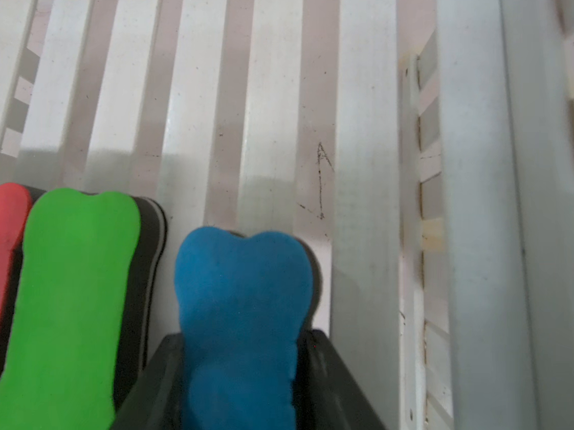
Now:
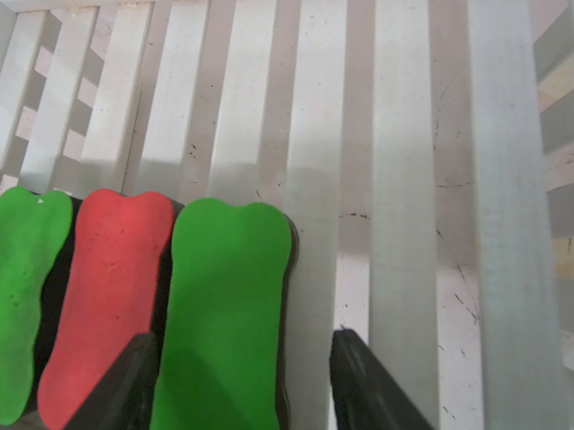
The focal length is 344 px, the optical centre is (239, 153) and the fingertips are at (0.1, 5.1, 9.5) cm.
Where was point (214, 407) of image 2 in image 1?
[54, 401]
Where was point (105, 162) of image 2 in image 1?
out of view
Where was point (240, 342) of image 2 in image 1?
[83, 333]
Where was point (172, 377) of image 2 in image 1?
[16, 373]
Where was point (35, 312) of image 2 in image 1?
out of view
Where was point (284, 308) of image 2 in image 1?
[138, 296]
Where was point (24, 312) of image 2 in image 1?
out of view
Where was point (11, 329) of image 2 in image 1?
out of view
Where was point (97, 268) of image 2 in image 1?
out of view
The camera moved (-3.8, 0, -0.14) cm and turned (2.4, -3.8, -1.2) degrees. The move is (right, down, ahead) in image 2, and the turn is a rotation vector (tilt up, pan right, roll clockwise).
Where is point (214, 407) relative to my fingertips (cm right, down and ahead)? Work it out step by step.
Match in image 1: (54, 401)
Lens distortion: small
Corrected for the turn = (54, 401) rotated by (-2.4, 3.8, 1.2) degrees = (72, 411)
Shift in x = 72 − 214 = -142 px
Pixels from centre = 72 − 239 = -167 px
Depth = (focal length × move right − pixels from centre × move ahead) / shift = (344 × (-3.8) − (-167) × (-0.14)) / (-142) = (-1307.2 − 23.38) / (-142) = -1330.58 / (-142) = 9.4 cm
Right of the camera ≈ -0.7 cm
Down from the camera ≈ 6.5 cm
Offset = (right, down, depth) − fingertips = (-0.7, 6.5, 9.4) − (0.1, 5.1, 9.5) = (-0.8, 1.4, -0.1) cm
Between the fingers? maybe
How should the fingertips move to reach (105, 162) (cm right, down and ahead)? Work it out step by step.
Match in image 1: out of view, so can't triangulate
Depth ≈ 15.0 cm
Right of the camera = (x − centre x) × depth / focal length = (105 − 239) × 15.0 / 344 = -5.8 cm
Down from the camera = (y − centre y) × depth / focal length = (162 − 153) × 15.0 / 344 = 0.4 cm
Offset = (right, down, depth) − fingertips = (-5.8, 0.4, 15.0) − (0.1, 5.1, 9.5) = (-5.9, -4.7, 5.5) cm
Between the fingers? no
